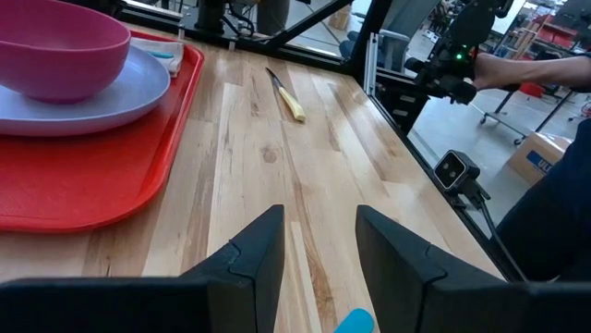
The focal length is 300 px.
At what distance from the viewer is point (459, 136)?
3114 millimetres

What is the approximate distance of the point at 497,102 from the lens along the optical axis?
13.739 feet

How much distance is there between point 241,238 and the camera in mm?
77

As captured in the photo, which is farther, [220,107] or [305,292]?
[220,107]

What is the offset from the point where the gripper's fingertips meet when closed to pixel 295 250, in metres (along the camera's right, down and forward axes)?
(-0.013, 0.055, 0.166)

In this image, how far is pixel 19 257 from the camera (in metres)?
0.202

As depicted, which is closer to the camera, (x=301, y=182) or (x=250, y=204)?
(x=250, y=204)

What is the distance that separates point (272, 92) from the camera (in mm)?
541

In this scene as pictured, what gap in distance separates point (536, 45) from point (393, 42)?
8.981 ft

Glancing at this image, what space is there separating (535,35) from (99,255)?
500.4 centimetres

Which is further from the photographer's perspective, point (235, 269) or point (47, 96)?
point (47, 96)

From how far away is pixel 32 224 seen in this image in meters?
0.201

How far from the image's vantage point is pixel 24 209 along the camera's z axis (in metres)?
0.228

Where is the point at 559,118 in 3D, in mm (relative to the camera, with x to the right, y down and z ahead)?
(3401, -655, 3847)

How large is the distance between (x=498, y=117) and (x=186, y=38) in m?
4.057

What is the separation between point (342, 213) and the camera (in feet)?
1.101

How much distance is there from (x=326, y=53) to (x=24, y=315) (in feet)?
2.702

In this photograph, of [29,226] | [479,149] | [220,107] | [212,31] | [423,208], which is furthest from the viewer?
[479,149]

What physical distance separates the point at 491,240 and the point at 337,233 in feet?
0.718

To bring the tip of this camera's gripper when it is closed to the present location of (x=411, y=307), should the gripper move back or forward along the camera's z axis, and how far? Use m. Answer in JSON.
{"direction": "back", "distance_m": 0.043}

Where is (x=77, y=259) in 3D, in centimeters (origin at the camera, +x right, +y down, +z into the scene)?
(-15.8, 6.5, 21.2)

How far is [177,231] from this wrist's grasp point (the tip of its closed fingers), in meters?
0.187

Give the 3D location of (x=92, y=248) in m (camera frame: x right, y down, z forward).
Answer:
(-0.153, 0.059, 0.221)

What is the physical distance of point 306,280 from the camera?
0.254 metres

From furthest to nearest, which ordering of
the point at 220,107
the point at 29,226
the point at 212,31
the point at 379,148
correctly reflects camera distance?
the point at 212,31, the point at 379,148, the point at 220,107, the point at 29,226

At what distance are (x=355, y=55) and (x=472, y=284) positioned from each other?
0.746m

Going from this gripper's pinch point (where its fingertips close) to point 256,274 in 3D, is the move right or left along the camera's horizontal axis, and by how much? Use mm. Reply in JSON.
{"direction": "left", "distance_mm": 19}
